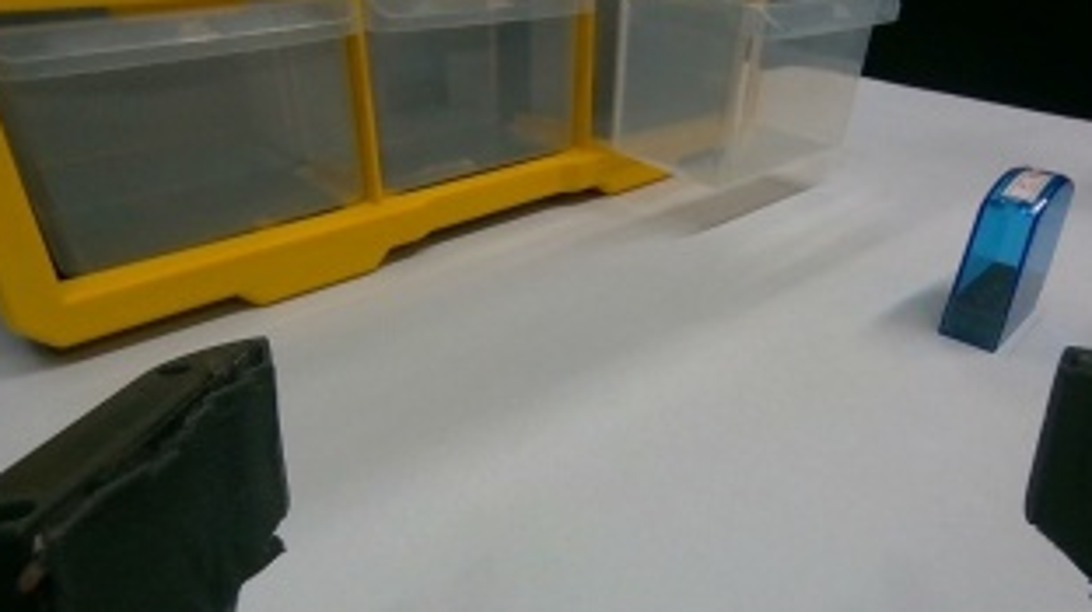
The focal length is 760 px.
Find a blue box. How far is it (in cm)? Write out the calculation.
Pixel: (1009, 257)
Opposite edges: (976, 343), (1039, 169)
Size in the image = √((1039 - 976)² + (343 - 169)²) = 185 px
Physical size ≈ 6.5 cm
Depth = focal length × physical size / size in the image = 760 × 6.5 / 185 = 26.7 cm
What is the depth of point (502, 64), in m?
0.342
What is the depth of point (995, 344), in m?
0.277
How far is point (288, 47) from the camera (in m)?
0.273
